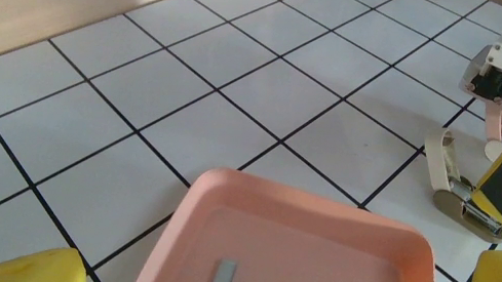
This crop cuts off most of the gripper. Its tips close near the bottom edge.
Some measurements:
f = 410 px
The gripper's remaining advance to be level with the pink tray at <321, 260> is 16.6 centimetres.
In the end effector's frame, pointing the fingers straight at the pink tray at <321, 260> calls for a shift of 3.6 centimetres right and 16.5 centimetres down.
